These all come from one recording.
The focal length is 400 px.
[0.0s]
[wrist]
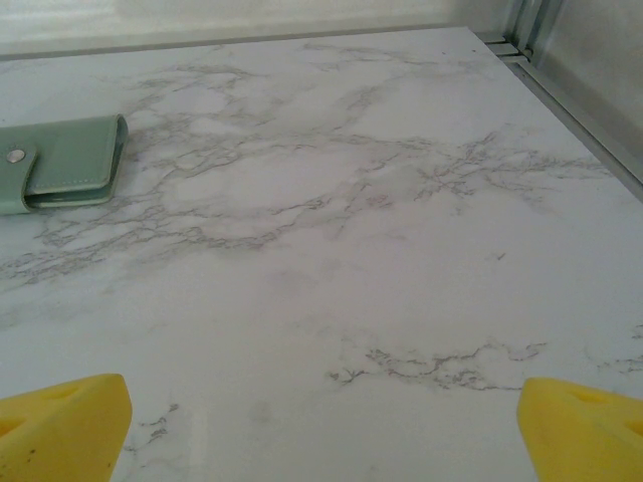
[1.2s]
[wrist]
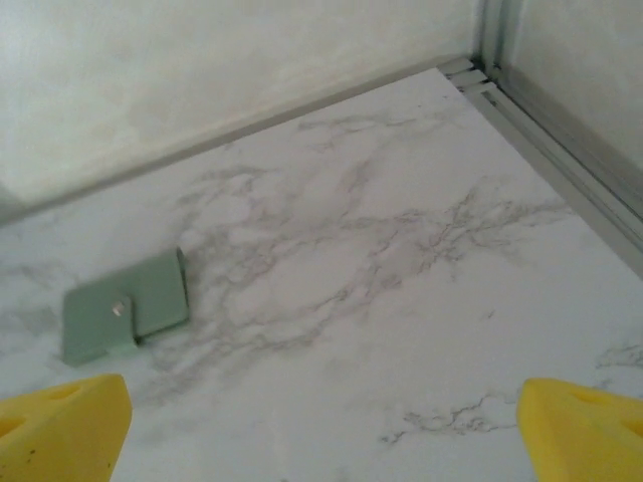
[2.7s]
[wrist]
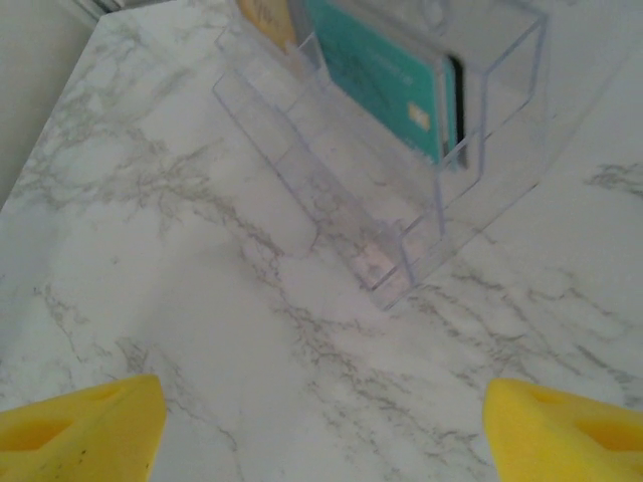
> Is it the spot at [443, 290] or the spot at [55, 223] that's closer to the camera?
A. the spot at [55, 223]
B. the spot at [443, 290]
B
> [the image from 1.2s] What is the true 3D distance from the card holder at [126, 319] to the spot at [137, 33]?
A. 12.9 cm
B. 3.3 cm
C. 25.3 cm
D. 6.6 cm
C
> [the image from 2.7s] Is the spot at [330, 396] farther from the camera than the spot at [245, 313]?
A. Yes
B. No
B
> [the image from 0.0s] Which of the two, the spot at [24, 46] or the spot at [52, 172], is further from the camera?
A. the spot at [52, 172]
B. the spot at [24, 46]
B
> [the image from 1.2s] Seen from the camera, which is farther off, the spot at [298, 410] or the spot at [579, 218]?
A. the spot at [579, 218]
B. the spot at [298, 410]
A
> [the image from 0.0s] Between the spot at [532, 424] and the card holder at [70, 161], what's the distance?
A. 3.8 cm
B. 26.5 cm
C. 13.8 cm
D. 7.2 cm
B
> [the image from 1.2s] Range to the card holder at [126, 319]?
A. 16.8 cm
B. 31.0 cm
B
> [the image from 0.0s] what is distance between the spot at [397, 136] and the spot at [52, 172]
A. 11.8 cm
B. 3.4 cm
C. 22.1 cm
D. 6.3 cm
C
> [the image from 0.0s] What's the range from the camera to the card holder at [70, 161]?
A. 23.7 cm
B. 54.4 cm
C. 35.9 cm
A
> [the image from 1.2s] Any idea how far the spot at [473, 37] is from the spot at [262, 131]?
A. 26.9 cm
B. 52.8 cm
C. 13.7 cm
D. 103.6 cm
A
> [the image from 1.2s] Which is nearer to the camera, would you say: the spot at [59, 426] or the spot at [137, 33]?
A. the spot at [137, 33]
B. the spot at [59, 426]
B
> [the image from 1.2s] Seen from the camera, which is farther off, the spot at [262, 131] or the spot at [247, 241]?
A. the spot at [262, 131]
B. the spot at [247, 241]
A
